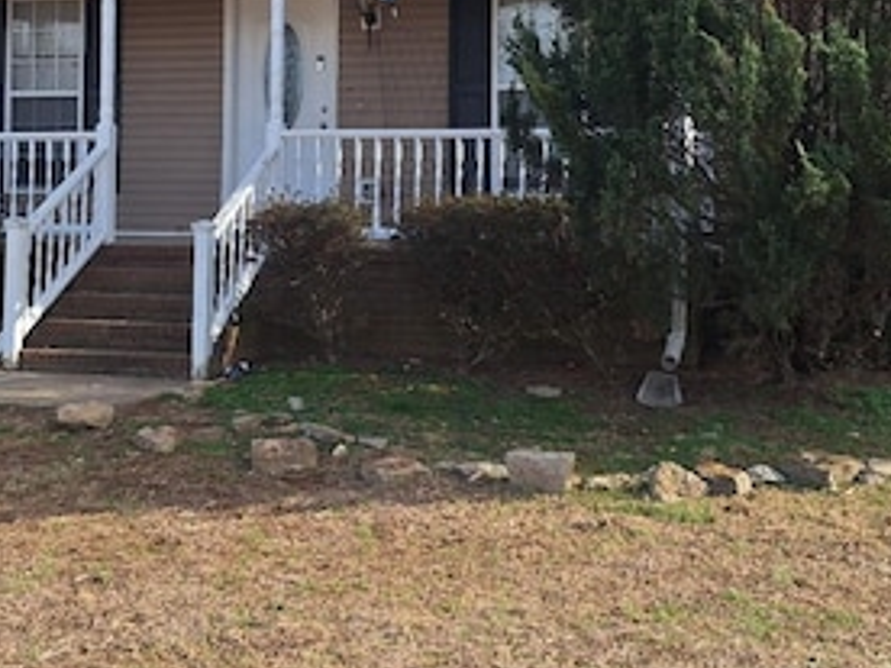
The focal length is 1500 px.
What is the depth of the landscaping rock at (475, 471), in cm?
667.8
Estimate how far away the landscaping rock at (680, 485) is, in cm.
635.9
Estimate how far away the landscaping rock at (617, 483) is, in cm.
651.8
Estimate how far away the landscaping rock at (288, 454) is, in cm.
693.0
